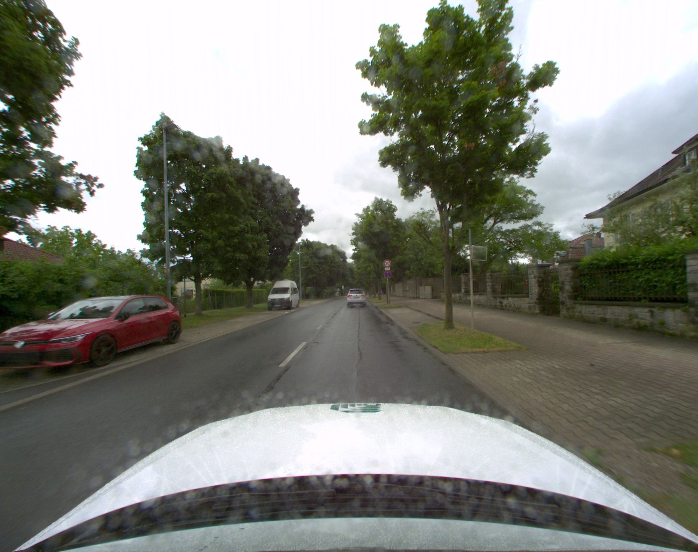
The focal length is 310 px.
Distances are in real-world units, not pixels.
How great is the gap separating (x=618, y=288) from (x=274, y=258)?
2271 cm

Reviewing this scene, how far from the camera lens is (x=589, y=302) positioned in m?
9.61

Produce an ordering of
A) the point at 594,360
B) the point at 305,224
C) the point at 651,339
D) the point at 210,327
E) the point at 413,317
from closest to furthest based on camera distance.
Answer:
the point at 594,360, the point at 651,339, the point at 210,327, the point at 413,317, the point at 305,224

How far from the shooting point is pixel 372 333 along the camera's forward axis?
1066 cm

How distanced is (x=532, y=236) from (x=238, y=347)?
23.9 meters

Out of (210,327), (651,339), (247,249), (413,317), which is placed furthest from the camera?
(247,249)

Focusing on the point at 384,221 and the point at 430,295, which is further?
the point at 430,295

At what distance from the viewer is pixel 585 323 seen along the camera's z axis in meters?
9.37

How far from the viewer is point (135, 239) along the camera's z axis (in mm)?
18090

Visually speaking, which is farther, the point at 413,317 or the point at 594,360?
the point at 413,317

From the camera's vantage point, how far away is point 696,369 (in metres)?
4.58

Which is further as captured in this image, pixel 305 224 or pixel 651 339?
pixel 305 224

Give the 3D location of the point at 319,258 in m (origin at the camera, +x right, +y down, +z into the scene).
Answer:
(-5.15, -2.89, 53.55)

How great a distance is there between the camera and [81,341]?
5.98m

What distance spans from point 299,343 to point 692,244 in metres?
9.84

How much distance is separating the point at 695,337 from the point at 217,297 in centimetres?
3173

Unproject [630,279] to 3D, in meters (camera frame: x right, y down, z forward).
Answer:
(7.78, 0.09, 8.49)

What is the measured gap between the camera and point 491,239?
882 inches

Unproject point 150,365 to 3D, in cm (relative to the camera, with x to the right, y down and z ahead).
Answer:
(-419, 185, 647)

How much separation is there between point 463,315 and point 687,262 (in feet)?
24.4

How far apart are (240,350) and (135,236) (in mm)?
14559

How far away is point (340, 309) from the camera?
22902 millimetres

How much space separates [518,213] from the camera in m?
26.2
